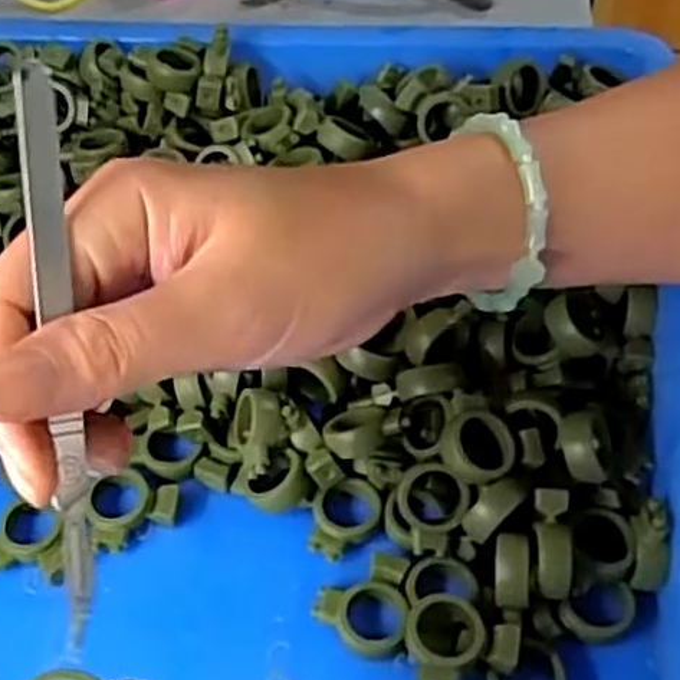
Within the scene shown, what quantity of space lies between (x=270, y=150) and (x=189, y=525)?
0.577 ft

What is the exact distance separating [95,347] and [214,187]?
0.174 feet

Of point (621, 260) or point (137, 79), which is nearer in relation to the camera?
point (621, 260)

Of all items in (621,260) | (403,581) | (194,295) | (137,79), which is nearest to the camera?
(194,295)

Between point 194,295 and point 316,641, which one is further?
point 316,641

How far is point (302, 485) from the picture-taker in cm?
36.7

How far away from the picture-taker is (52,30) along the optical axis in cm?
47.5

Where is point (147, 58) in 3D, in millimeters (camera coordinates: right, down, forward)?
(-92, -133, 440)

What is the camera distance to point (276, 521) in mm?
373

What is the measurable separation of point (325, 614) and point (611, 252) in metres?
0.16

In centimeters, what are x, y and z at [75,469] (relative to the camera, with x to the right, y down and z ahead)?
(-6.2, 3.0, 21.9)

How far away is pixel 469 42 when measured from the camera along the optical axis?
459mm

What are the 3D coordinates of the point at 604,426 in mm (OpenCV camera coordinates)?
(97, 32, 361)

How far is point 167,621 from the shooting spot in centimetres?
35.1

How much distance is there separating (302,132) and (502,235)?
0.577 feet

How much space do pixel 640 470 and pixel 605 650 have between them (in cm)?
6.8

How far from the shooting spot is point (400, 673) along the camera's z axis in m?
0.34

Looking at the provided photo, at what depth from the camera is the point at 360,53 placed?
0.47 meters

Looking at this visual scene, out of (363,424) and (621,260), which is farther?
(363,424)

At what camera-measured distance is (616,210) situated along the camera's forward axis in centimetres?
30.2

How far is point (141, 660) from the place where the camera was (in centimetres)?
34.1

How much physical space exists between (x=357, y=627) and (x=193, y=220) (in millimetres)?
189

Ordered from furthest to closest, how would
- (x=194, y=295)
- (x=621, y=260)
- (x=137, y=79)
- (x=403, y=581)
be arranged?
(x=137, y=79)
(x=403, y=581)
(x=621, y=260)
(x=194, y=295)
